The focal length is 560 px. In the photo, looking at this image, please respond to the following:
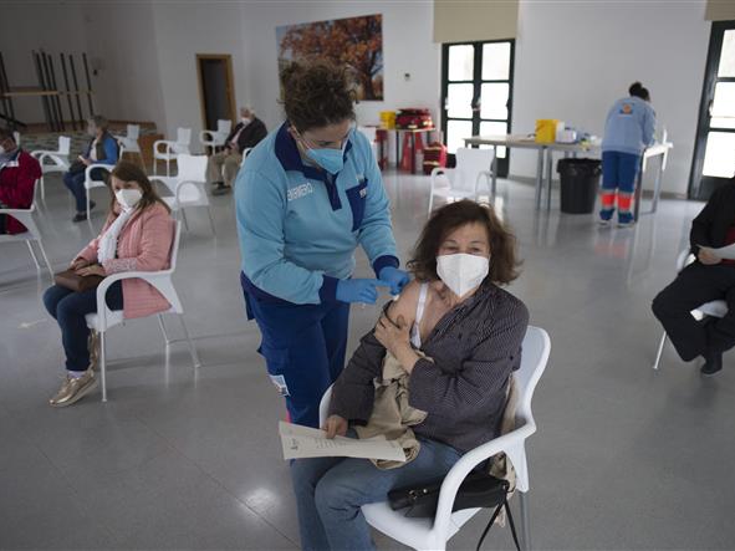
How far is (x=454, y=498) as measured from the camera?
1.30 metres

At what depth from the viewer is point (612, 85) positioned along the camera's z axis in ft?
23.5

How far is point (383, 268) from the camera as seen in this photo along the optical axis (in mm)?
1775

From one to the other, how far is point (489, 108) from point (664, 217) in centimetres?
356

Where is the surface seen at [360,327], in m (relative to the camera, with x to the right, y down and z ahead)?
(-0.05, 0.32, 3.45)

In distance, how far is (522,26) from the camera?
25.7ft

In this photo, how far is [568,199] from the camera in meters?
6.29

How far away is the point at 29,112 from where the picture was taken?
1247cm

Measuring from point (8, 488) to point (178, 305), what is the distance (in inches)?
39.7

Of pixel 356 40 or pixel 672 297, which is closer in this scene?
pixel 672 297

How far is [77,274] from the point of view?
8.69 feet

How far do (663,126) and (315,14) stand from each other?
673cm

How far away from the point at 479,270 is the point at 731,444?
156 centimetres

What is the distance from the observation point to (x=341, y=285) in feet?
5.33

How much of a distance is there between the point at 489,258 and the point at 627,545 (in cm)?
106

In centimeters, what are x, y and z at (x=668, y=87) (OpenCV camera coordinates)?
(364, -227, 671)

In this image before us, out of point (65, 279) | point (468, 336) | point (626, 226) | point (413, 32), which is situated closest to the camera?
point (468, 336)

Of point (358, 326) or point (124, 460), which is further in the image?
point (358, 326)

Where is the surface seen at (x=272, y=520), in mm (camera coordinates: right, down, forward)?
(-326, 846, 1923)

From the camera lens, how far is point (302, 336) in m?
1.69

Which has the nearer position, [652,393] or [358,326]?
[652,393]

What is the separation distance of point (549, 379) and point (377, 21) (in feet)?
27.8

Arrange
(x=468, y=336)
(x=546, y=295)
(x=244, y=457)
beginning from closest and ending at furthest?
(x=468, y=336) < (x=244, y=457) < (x=546, y=295)
